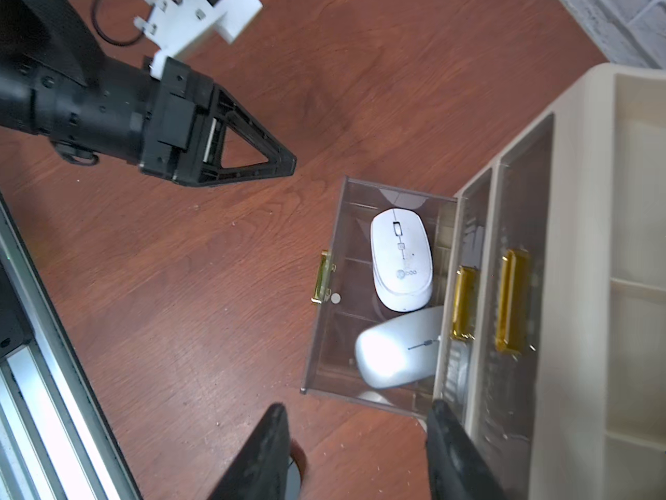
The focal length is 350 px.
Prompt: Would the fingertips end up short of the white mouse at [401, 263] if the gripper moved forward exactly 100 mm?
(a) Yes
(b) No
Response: a

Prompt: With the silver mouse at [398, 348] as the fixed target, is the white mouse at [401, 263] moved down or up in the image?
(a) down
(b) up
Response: a

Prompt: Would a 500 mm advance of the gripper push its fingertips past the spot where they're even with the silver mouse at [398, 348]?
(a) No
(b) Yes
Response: b

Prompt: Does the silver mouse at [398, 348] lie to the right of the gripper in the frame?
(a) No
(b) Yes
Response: b

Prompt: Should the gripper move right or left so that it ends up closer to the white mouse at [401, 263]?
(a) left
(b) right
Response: b

